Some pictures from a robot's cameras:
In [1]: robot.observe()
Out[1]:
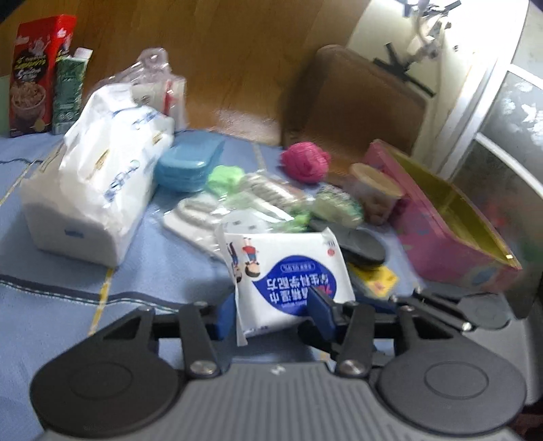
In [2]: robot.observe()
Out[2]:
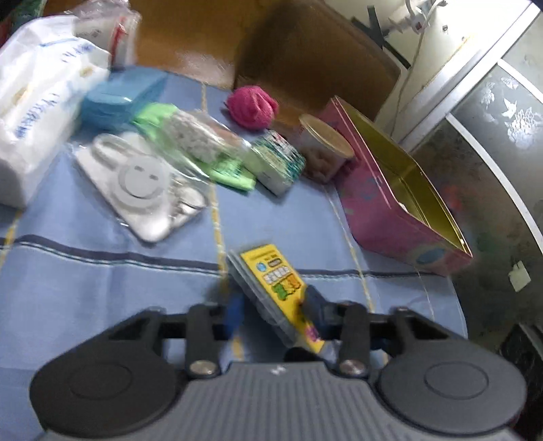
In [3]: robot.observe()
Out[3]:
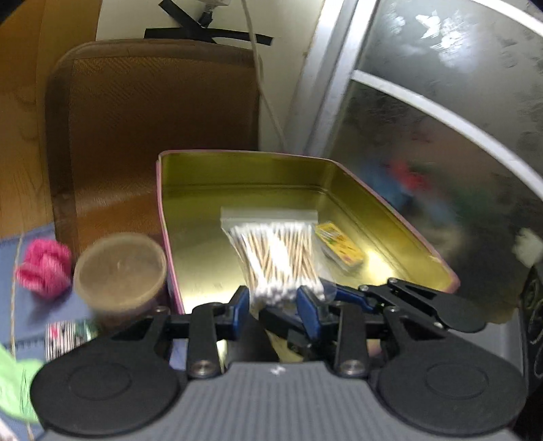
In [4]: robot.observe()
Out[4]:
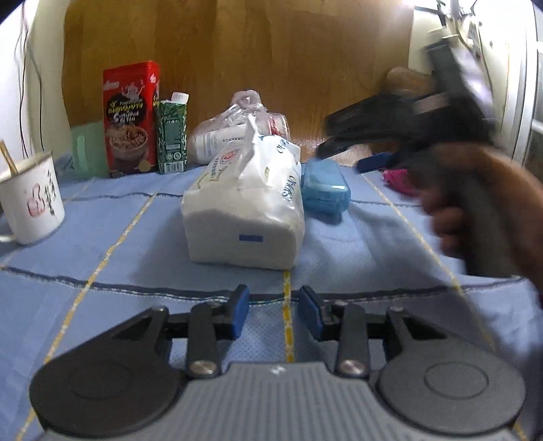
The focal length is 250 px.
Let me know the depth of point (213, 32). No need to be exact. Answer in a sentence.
I'd estimate 36 cm.

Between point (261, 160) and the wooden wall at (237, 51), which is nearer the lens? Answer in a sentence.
The closer one is point (261, 160).

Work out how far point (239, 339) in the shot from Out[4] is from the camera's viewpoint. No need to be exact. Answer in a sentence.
Its depth is about 14 cm.

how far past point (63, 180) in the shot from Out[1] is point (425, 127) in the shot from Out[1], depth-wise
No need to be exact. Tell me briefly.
Roughly 48 cm.

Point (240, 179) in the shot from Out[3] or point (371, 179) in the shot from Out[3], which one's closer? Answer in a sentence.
The nearer one is point (240, 179) in the shot from Out[3].

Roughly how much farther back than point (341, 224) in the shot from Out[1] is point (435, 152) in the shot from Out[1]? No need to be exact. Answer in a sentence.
Point (435, 152) in the shot from Out[1] sits 37 cm further back.

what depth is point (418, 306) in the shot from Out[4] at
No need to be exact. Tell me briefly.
Roughly 16 cm.

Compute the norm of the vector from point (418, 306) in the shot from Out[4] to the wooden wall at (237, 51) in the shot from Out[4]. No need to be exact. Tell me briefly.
About 49 cm, straight-line.

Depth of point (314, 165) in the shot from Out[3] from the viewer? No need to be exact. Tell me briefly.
Around 42 cm.

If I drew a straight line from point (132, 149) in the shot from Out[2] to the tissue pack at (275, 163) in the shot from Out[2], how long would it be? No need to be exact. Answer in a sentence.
It's about 13 cm.

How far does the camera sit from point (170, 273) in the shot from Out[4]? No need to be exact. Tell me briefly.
18 cm from the camera.

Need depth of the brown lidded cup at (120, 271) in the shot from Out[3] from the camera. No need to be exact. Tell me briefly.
19 cm or so.

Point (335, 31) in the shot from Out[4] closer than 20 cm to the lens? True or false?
False

